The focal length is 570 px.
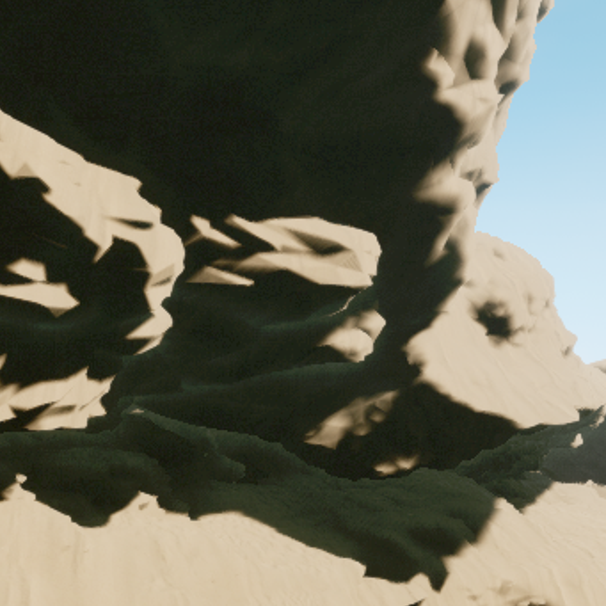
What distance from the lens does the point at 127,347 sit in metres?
15.5

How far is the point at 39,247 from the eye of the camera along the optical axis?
11.6 metres

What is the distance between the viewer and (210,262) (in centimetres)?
1735

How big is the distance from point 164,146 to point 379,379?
14.2 meters

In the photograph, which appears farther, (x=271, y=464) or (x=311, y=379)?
(x=271, y=464)

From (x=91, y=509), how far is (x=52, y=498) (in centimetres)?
111

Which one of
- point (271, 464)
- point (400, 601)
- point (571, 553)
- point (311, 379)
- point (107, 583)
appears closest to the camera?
point (107, 583)

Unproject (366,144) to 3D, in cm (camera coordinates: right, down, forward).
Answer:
(245, -610, 2100)

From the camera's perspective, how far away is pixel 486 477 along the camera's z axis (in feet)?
137

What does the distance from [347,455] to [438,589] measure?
534 cm

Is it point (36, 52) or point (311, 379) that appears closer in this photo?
point (36, 52)

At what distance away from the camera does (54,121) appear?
1348 centimetres

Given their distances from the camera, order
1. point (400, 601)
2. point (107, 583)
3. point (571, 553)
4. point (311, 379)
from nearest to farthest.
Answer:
point (107, 583)
point (400, 601)
point (311, 379)
point (571, 553)

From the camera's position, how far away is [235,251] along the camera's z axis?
1757 cm

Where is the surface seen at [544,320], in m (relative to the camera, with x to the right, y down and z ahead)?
(12.90, 0.76, 30.64)

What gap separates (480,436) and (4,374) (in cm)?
1723

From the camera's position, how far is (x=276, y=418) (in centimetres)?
2648

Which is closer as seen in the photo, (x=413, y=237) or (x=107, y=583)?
(x=107, y=583)

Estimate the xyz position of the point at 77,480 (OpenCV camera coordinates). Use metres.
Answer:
(-6.75, 5.15, 18.17)

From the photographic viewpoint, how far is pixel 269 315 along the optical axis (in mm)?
19518

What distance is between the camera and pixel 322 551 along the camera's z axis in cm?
2123

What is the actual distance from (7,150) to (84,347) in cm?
573

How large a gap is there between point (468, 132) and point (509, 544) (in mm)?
17019
